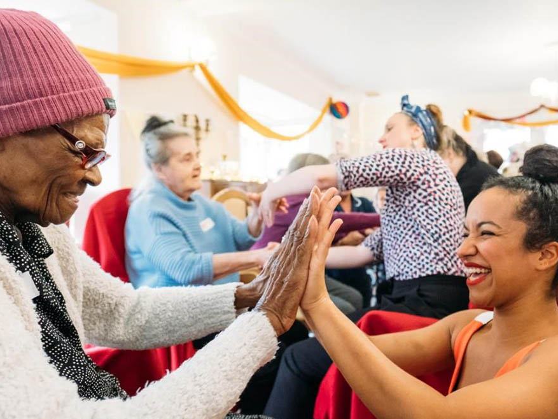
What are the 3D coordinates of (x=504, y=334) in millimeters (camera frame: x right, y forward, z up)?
(547, 1192, -304)

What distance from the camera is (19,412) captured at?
68 cm

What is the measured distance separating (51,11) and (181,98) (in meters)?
1.38

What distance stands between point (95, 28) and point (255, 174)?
2.52 meters

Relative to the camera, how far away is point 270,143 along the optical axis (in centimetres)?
778

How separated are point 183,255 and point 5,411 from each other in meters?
1.48

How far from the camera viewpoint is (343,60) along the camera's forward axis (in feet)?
24.2

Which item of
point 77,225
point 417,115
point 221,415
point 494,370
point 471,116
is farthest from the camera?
point 471,116

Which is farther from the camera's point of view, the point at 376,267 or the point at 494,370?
the point at 376,267

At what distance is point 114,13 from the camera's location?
161 inches

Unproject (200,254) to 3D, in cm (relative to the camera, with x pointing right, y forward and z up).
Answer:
(-34, 219, -20)

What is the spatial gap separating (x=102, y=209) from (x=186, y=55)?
3283mm

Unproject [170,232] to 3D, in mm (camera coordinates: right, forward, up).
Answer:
(-480, 2222, -103)

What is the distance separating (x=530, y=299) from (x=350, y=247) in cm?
106

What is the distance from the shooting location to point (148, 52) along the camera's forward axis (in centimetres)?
456

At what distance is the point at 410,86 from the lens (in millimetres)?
9332

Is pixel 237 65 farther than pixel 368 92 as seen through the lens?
No

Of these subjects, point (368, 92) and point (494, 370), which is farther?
point (368, 92)

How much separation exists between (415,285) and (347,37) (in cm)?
525

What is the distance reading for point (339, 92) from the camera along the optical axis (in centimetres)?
939

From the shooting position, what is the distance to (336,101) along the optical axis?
362 inches

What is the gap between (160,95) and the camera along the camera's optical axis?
467cm

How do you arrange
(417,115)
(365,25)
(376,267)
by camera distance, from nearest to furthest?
1. (417,115)
2. (376,267)
3. (365,25)
